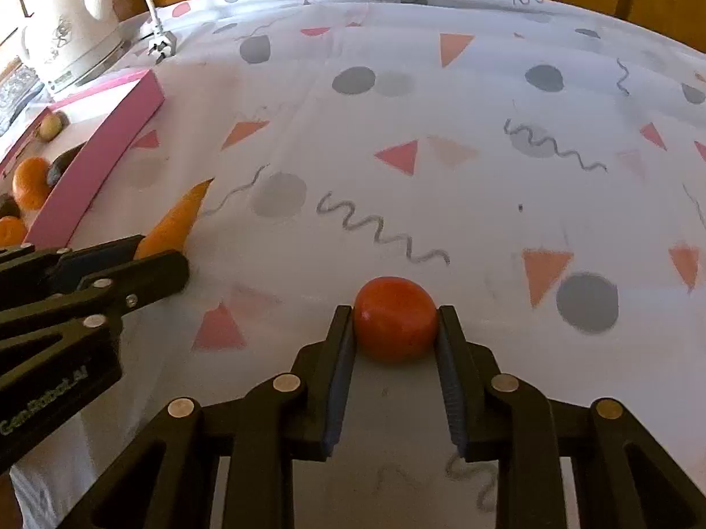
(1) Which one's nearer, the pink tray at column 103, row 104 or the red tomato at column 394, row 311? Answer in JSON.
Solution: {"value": "red tomato"}
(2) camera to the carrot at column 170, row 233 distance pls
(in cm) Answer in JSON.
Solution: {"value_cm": 13.5}
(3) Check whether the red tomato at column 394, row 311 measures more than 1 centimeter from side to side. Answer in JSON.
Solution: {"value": true}
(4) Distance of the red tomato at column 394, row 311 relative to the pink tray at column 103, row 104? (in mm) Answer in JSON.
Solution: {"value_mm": 325}
